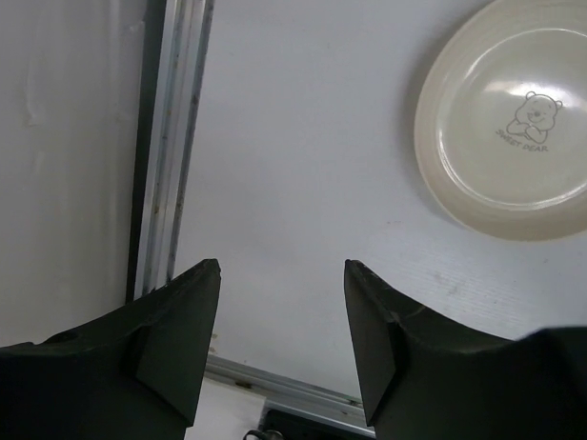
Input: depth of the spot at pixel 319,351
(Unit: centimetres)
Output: 40.5 cm.
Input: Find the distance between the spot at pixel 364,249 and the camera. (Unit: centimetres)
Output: 35.9 cm.
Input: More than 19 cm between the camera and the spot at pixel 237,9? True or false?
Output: True.
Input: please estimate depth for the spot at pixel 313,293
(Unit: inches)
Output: 15.1 in.
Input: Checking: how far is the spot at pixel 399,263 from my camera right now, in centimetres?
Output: 35.8 cm.
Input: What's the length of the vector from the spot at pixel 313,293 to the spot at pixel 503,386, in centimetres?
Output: 34.7 cm.
